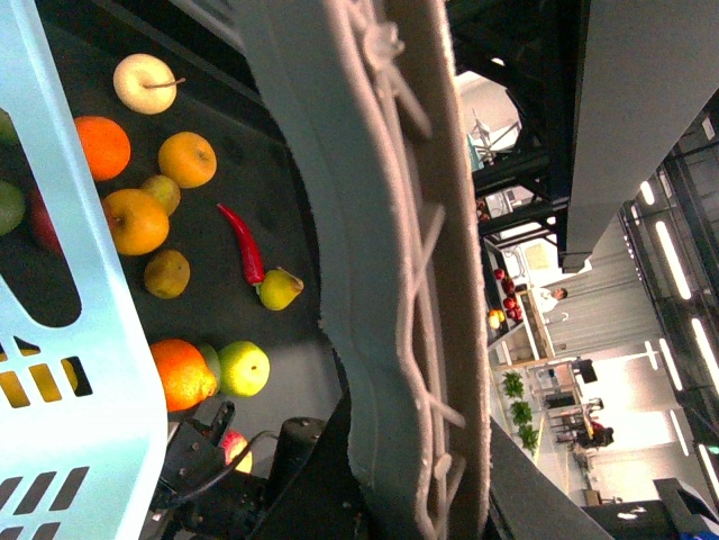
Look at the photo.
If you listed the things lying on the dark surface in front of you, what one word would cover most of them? Fruit
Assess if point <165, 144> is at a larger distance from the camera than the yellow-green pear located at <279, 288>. No
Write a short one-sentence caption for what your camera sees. A robot gripper hovers over a dark bin of assorted fruit and a red chilli, beside a pale blue plastic basket.
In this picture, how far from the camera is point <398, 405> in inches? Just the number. 2.4
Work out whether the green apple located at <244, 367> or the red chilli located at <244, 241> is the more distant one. red chilli
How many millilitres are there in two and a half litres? 2,500 millilitres
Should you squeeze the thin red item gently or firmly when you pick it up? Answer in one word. Gently
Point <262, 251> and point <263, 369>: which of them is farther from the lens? point <262, 251>
